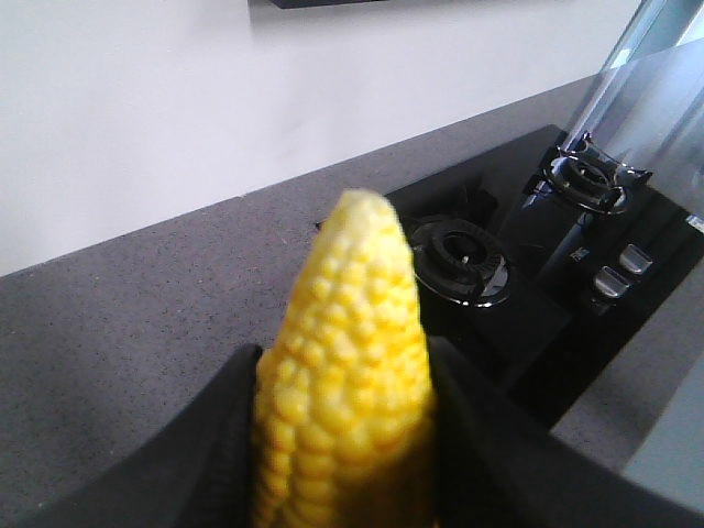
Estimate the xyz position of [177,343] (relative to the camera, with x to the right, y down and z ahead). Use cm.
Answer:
(-17.8, 12.4, 60.5)

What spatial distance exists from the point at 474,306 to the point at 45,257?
54.4cm

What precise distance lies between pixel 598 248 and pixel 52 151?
2.707ft

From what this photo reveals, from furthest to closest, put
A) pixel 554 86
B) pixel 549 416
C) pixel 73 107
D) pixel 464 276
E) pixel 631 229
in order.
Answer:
pixel 554 86 → pixel 631 229 → pixel 464 276 → pixel 549 416 → pixel 73 107

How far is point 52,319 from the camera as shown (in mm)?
589

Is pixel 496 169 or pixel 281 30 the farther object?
pixel 496 169

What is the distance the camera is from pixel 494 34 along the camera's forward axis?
1.032 m

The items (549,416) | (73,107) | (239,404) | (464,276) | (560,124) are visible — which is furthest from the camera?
(560,124)

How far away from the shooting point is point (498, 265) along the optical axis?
790mm

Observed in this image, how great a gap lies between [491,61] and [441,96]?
0.140 m

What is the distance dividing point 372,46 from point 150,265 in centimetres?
44.0

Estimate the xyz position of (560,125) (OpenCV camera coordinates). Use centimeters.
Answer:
(50.5, -24.1, 125.9)

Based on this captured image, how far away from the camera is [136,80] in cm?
57.5

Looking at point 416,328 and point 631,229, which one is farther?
point 631,229

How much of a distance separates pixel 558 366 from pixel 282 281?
375 mm

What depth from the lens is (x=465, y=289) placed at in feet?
2.484

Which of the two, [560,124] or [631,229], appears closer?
[631,229]

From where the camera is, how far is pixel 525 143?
1.143 m

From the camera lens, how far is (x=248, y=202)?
804 mm

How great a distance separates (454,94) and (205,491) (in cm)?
107.2

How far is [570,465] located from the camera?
6.9cm

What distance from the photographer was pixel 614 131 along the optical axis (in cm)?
130.8

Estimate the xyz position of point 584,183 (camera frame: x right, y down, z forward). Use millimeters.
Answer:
(454, -89, 1019)
